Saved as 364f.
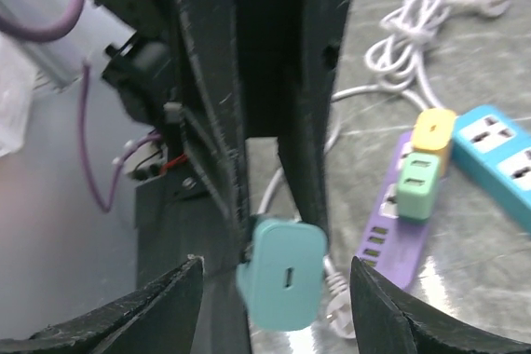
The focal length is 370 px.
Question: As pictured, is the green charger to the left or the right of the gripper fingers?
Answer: right

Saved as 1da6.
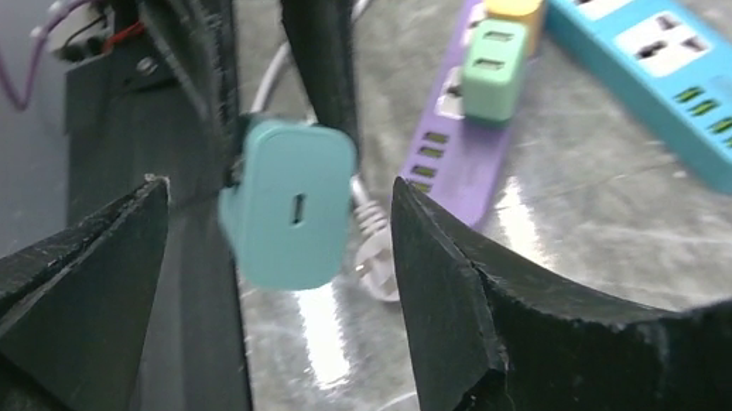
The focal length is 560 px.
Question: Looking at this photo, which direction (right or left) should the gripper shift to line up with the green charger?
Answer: right

